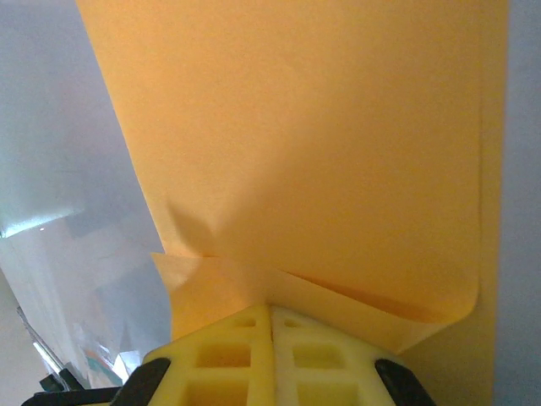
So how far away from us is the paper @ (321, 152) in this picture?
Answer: About 0.063 metres.
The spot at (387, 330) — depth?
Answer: About 0.068 metres.
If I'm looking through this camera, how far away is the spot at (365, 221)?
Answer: I'd say 0.062 metres.
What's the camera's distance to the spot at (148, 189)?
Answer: 0.112 metres.
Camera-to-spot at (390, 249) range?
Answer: Looks like 0.061 metres.
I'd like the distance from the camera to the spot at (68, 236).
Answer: About 0.199 metres.
